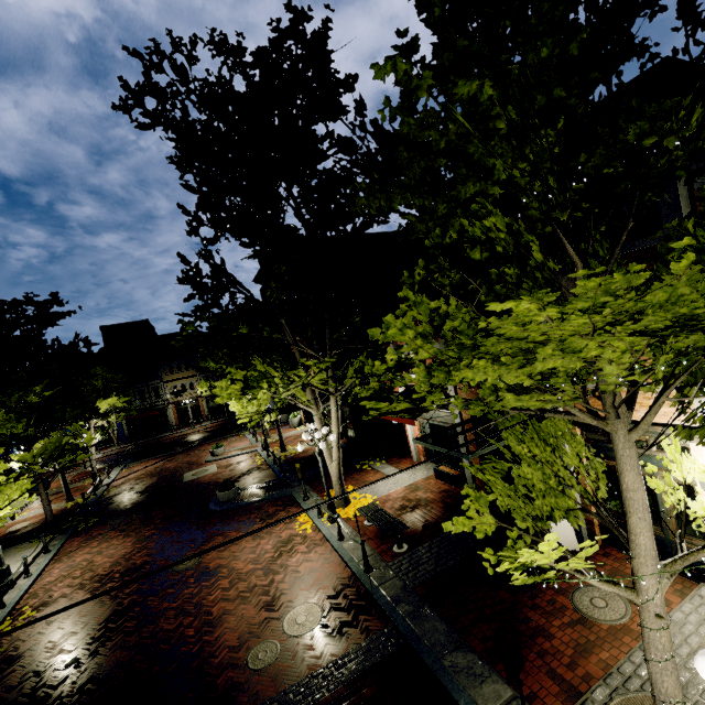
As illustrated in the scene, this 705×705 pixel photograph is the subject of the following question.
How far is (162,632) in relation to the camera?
924 cm

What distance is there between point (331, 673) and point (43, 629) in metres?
9.51

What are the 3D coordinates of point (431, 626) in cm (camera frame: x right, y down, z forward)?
(168, 584, 752)

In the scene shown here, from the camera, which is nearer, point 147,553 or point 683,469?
point 683,469

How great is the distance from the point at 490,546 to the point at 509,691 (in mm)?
3952

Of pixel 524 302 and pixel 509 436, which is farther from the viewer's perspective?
pixel 509 436

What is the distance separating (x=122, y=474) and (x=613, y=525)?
31.9 m

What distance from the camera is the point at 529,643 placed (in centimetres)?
670

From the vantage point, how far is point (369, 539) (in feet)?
37.0

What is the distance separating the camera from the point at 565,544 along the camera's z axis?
28.9 feet

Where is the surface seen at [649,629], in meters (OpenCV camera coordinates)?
(3.78, 3.53, 4.49)

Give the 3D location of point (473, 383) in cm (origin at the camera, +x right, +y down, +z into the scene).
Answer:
(140, 36, 409)

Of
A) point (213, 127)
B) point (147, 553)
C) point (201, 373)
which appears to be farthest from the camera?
point (201, 373)

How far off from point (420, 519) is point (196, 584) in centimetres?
739

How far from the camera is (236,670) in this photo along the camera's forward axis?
7.63 meters

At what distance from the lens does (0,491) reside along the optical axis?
35.7 feet

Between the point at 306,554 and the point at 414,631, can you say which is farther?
the point at 306,554

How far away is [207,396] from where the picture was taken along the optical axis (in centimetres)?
4741

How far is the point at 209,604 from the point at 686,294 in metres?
12.4

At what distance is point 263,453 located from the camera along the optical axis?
24.1m

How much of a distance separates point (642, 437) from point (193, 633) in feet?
38.3

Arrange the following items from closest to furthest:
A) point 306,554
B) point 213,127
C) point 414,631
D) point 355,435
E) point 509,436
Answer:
point 509,436, point 414,631, point 306,554, point 213,127, point 355,435

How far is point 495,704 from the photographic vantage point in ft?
18.9
